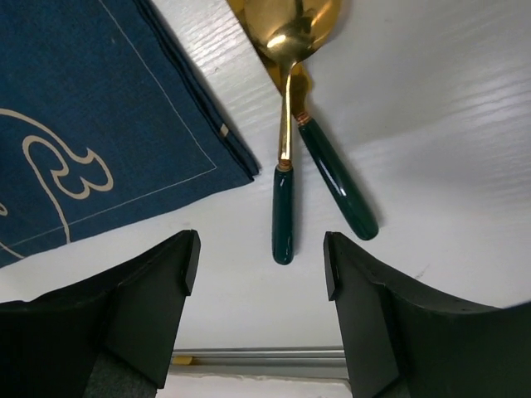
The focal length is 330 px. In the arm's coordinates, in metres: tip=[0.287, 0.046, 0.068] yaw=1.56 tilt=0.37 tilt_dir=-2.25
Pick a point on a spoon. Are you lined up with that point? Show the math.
Spoon: at (288, 29)
Where the gripper would land: (286, 185)
Error right in the picture ≈ -0.001 m
Error up in the picture ≈ 0.079 m
Picture right, in the arm's axes = (cos(yaw), sin(yaw)) = (cos(1.56), sin(1.56)) = (0.011, 1.000)
Picture up, in the arm's axes = (-sin(yaw), cos(yaw)) = (-1.000, 0.011)
Move = error right × picture right + error up × picture up = -0.001 × (0.011, 1.000) + 0.079 × (-1.000, 0.011) = (-0.079, 0.000) m
Goal = tip + move = (0.287, 0.046) + (-0.079, 0.000) = (0.208, 0.046) m
Length of the move = √((-0.079)² + 0.000²) = 0.079 m
Lined up (within 0.02 m)? 0.079 ≥ 0.02, so no
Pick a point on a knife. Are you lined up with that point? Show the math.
Knife: at (353, 205)
Where the gripper would land: (286, 185)
Error right in the picture ≈ 0.038 m
Error up in the picture ≈ -0.008 m
Picture right, in the arm's axes = (cos(yaw), sin(yaw)) = (cos(1.56), sin(1.56)) = (0.011, 1.000)
Picture up, in the arm's axes = (-sin(yaw), cos(yaw)) = (-1.000, 0.011)
Move = error right × picture right + error up × picture up = 0.038 × (0.011, 1.000) + (-0.008) × (-1.000, 0.011) = (0.008, 0.038) m
Goal = tip + move = (0.287, 0.046) + (0.008, 0.038) = (0.295, 0.084) m
Length of the move = √(0.008² + 0.038²) = 0.039 m
Lined up (within 0.02 m)? 0.039 ≥ 0.02, so no
